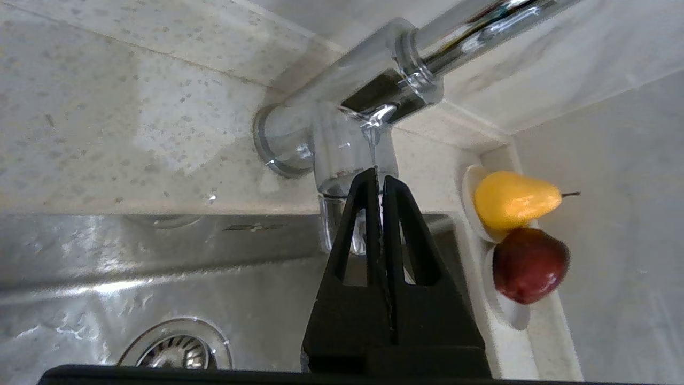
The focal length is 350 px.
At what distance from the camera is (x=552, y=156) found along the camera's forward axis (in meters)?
0.50

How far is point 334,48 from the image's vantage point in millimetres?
242

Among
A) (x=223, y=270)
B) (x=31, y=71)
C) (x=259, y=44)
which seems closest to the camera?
(x=31, y=71)

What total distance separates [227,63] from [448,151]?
1.090ft

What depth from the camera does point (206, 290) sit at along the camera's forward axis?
395 millimetres

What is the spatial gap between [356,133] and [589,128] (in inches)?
17.32

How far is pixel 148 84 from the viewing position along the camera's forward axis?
7.34 inches

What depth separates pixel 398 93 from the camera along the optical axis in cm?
17.5

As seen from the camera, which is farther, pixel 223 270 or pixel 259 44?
pixel 223 270

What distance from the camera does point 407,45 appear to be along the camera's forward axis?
168mm

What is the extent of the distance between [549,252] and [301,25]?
374 millimetres

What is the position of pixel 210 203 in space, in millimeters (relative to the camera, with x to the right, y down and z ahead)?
(-74, 4, 195)

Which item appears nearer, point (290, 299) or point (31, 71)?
point (31, 71)

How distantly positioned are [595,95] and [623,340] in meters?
0.31

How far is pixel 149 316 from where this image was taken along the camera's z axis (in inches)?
13.70

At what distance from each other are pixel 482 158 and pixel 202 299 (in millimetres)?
442

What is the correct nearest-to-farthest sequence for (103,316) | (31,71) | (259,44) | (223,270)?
1. (31,71)
2. (259,44)
3. (103,316)
4. (223,270)

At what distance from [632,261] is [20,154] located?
57.8 cm

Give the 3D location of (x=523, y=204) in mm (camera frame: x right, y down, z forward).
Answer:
(229, 9, 439)

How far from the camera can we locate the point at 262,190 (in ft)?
0.73

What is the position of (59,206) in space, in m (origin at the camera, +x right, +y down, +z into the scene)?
(-0.118, 0.003, 0.143)

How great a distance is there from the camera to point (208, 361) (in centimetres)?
37.8

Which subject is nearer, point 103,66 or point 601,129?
point 103,66
